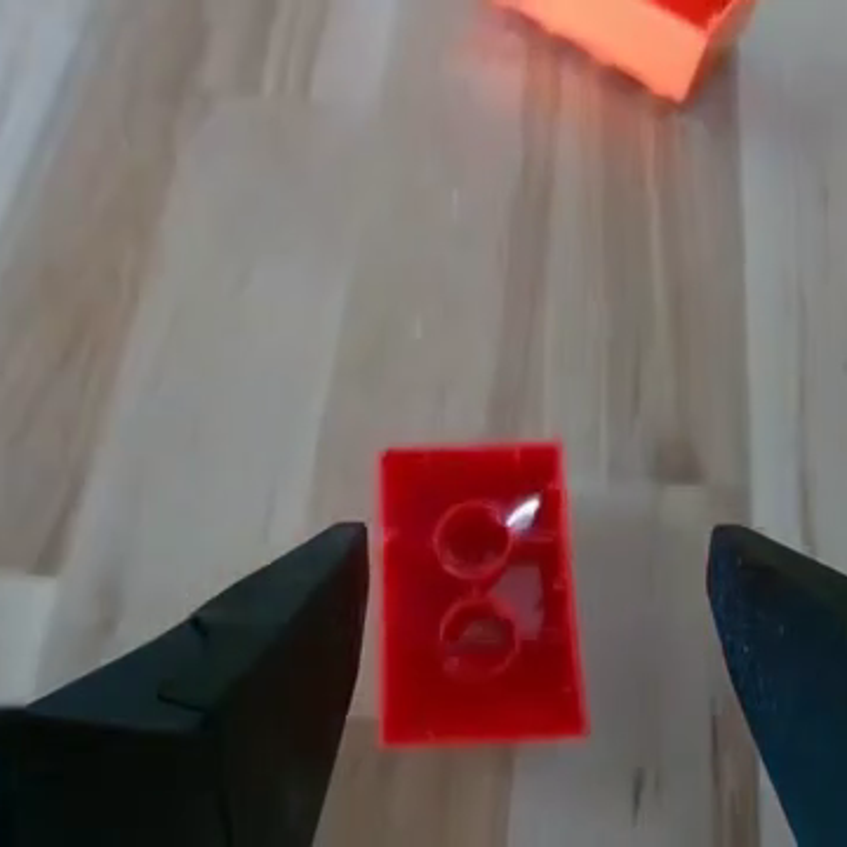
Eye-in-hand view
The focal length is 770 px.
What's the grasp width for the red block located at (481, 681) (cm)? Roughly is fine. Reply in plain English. Side to side, the width of the red block located at (481, 681) is about 3 cm.
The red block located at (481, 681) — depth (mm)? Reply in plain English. The red block located at (481, 681) sits 122 mm from the camera.
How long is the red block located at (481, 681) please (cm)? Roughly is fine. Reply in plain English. The maximum extent of the red block located at (481, 681) is roughly 5 cm.
